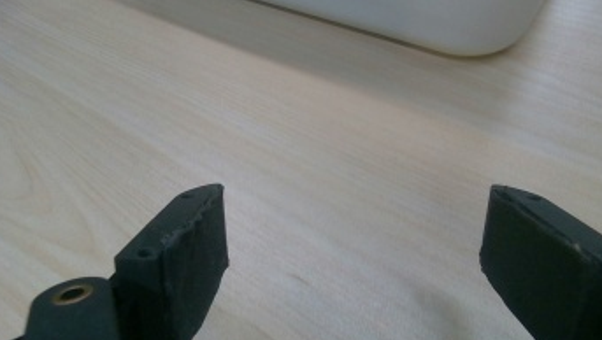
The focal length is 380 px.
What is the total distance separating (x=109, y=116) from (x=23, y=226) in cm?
6.3

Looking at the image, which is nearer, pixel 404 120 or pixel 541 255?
pixel 541 255

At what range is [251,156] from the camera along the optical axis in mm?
166

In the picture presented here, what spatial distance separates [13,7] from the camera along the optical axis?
0.271 m

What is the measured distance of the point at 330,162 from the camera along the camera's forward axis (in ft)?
0.525

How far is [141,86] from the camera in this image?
20.3 centimetres

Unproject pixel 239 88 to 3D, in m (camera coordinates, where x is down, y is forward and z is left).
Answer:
(-0.041, 0.195, 0.031)

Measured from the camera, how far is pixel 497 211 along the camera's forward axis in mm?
85

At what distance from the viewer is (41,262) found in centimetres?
14.5

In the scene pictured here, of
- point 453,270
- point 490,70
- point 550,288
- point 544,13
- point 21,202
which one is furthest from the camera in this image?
point 544,13

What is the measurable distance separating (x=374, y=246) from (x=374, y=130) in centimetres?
5.7

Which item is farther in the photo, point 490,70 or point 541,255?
point 490,70

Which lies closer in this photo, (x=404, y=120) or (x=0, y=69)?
(x=404, y=120)

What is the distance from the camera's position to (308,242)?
0.453 ft

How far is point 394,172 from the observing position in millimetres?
153

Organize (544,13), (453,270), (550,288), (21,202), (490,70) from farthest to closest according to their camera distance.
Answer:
(544,13), (490,70), (21,202), (453,270), (550,288)

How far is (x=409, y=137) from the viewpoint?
0.164 meters

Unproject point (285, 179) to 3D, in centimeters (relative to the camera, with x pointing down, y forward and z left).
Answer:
(0.4, 15.7, 0.6)

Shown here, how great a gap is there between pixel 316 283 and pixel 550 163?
105 mm

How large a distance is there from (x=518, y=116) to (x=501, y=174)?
0.118 ft

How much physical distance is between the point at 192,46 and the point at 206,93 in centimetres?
4.4

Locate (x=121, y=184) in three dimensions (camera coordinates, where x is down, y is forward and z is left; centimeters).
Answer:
(0.6, 16.3, 7.5)

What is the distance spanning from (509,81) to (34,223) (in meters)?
0.218
